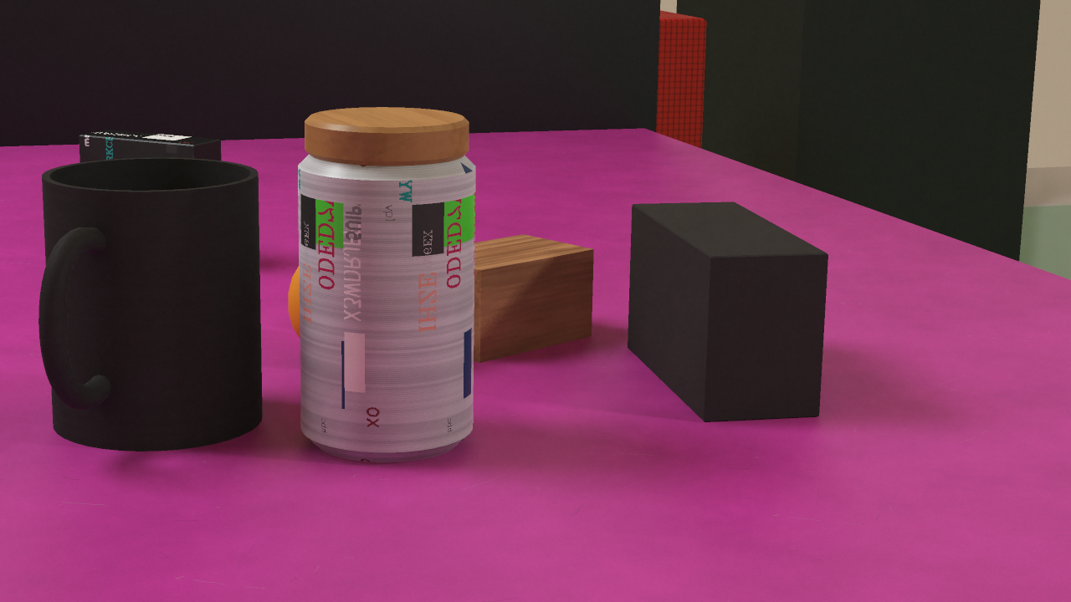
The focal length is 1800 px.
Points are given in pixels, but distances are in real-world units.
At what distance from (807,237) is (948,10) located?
2.00m

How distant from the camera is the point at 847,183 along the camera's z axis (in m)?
3.09

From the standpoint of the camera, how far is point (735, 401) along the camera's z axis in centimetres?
78.6

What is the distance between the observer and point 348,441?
2.358 ft

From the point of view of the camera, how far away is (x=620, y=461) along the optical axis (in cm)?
73.1

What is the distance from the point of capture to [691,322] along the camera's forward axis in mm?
799

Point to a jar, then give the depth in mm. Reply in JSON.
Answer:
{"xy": [386, 283], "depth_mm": 702}

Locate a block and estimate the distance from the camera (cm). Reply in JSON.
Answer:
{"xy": [530, 295], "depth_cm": 89.2}

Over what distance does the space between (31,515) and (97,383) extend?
0.08 m

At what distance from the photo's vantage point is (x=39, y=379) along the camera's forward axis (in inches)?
32.81

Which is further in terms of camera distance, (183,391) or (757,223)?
(757,223)

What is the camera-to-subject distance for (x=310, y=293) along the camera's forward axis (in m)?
0.72

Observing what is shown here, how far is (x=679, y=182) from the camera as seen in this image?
1409 millimetres

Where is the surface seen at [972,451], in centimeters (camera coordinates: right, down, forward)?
(18.3, 6.3, 75.3)

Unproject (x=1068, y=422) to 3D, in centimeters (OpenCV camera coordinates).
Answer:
(23.6, 5.4, 79.6)

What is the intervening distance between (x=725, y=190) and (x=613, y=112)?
0.34 metres

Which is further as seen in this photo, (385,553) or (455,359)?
(455,359)

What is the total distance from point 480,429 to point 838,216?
1.885ft
